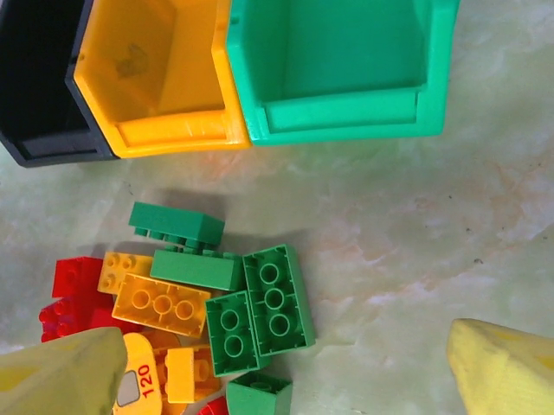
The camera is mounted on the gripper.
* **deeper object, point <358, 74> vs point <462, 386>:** Point <358, 74>.
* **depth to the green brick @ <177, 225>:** 0.237 metres.
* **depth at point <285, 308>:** 0.211 metres.
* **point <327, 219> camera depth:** 0.234 metres.
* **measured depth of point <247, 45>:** 0.198 metres.
